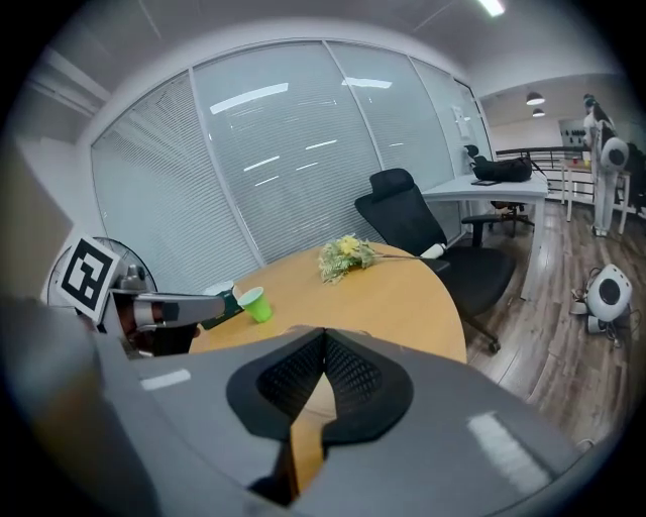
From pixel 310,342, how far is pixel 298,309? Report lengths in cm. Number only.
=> 30.4
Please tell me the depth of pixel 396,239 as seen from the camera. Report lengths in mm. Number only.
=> 872
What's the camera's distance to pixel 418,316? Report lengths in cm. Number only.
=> 22.6
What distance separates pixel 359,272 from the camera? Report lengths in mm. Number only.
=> 433
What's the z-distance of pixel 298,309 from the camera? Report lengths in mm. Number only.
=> 374
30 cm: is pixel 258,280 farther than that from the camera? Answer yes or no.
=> yes
